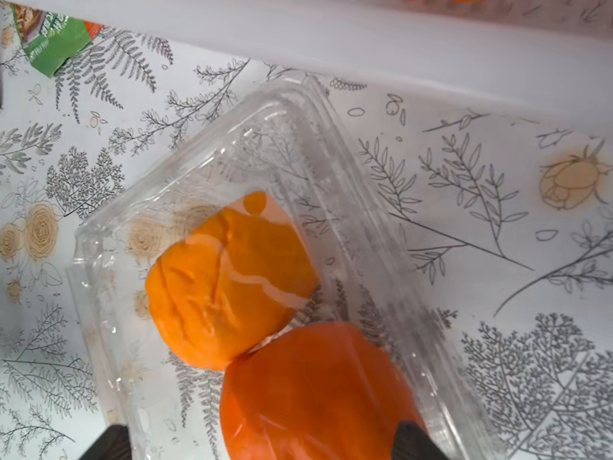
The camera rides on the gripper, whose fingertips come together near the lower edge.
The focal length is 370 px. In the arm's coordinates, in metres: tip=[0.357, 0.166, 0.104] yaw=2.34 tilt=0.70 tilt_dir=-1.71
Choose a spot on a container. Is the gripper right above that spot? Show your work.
Container: pixel (271, 147)
Where the gripper would land: (302, 402)
Offset right in the image ≈ -0.038 m
Offset up in the image ≈ 0.100 m
Image right, in the arm's axes = (cos(yaw), sin(yaw)) = (cos(2.34), sin(2.34)) = (-0.696, 0.718)
Image up, in the arm's axes = (-sin(yaw), cos(yaw)) = (-0.718, -0.696)
Move = offset right × image right + offset up × image up = -0.038 × (-0.696, 0.718) + 0.100 × (-0.718, -0.696) = (-0.045, -0.097) m
New position = tip + move = (0.357, 0.166) + (-0.045, -0.097) = (0.312, 0.069) m
Distance to move = √((-0.045)² + (-0.097)²) = 0.107 m
Lined up (within 0.02 m)? 0.107 ≥ 0.02, so no
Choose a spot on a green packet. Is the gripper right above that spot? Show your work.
Green packet: pixel (53, 36)
Where the gripper would land: (302, 402)
Offset right in the image ≈ -0.210 m
Offset up in the image ≈ 0.195 m
Image right, in the arm's axes = (cos(yaw), sin(yaw)) = (cos(2.34), sin(2.34)) = (-0.696, 0.718)
Image up, in the arm's axes = (-sin(yaw), cos(yaw)) = (-0.718, -0.696)
Move = offset right × image right + offset up × image up = -0.210 × (-0.696, 0.718) + 0.195 × (-0.718, -0.696) = (0.006, -0.286) m
New position = tip + move = (0.357, 0.166) + (0.006, -0.286) = (0.363, -0.120) m
Distance to move = √(0.006² + (-0.286)²) = 0.286 m
Lined up (within 0.02 m)? 0.286 ≥ 0.02, so no
